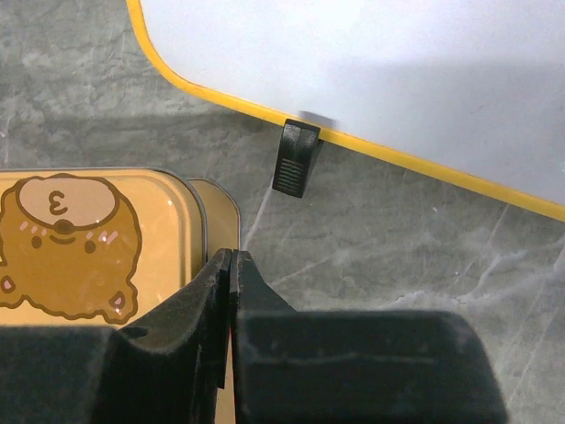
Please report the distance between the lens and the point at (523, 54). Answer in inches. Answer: 4.3 inches
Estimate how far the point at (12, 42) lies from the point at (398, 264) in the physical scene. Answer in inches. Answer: 9.4 inches
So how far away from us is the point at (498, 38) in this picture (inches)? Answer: 4.2 inches
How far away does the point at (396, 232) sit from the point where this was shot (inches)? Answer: 6.9 inches
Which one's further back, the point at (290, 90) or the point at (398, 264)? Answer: the point at (398, 264)
